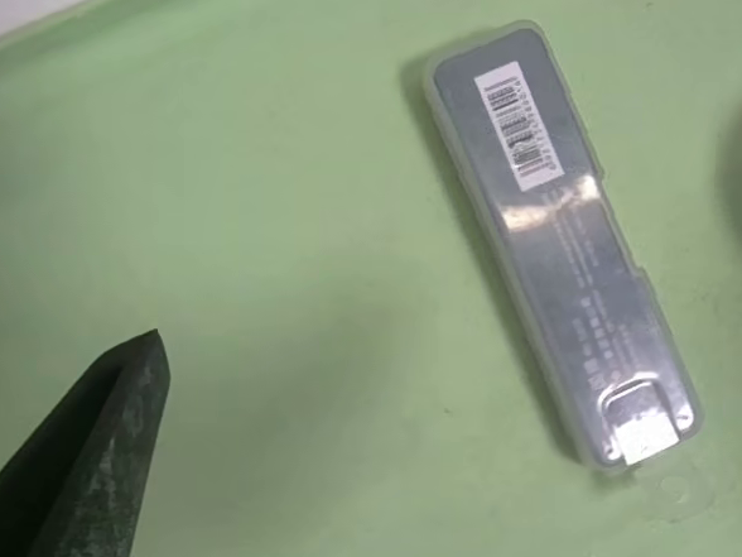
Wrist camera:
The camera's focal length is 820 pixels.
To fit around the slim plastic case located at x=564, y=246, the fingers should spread 4 cm.
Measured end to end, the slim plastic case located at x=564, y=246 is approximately 12 cm.
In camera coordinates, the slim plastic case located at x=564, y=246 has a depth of 22 cm.
